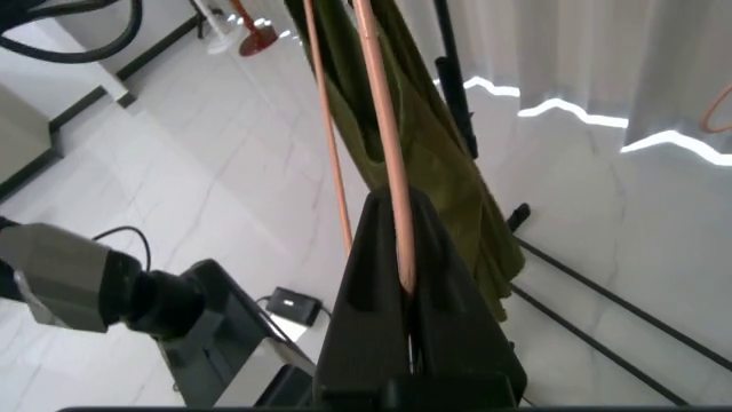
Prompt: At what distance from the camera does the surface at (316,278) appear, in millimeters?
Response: 1380

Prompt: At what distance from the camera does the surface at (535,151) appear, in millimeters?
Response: 1390

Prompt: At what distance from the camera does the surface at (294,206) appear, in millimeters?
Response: 1637

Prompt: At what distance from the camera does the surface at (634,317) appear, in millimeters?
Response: 971

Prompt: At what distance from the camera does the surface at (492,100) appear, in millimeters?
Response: 1608

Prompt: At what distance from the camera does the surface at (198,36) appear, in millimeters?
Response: 3325

